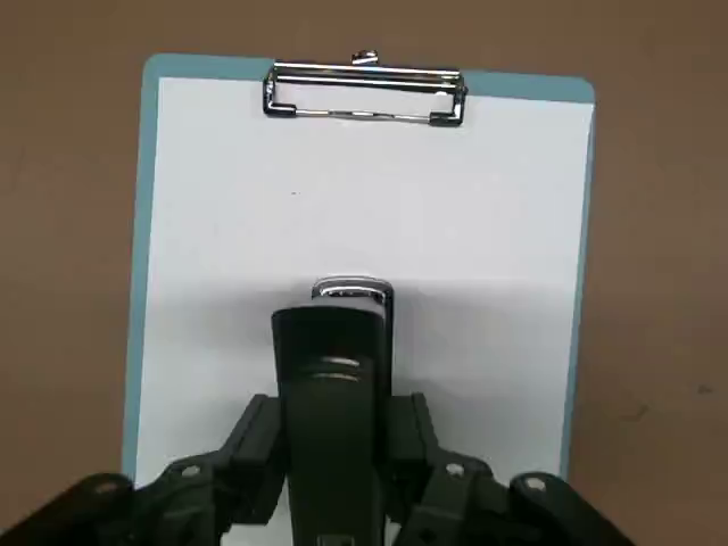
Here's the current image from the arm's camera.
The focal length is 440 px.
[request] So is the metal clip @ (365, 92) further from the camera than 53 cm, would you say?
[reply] no
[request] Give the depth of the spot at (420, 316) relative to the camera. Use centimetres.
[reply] 21.4
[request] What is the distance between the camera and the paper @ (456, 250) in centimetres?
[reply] 21.3
